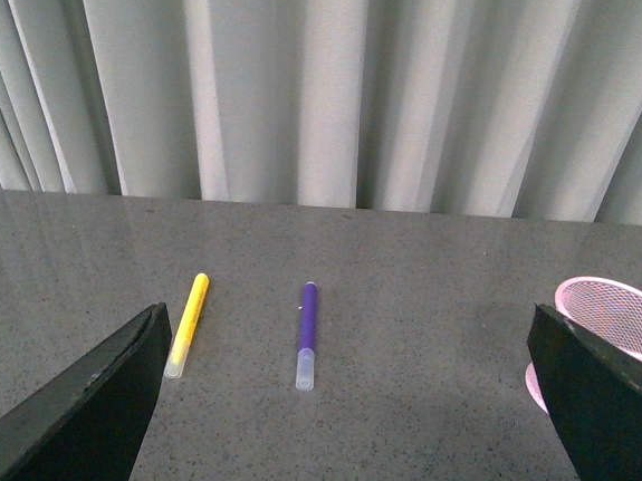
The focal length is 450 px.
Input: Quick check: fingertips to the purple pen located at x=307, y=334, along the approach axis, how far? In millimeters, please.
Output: 245
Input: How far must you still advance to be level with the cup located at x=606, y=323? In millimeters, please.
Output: 195
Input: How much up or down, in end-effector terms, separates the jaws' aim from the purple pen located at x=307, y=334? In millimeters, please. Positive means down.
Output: +235
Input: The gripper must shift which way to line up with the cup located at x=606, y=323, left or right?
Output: right
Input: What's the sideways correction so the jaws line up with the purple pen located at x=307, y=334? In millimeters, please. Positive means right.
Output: -6
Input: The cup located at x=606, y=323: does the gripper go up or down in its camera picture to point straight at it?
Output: down
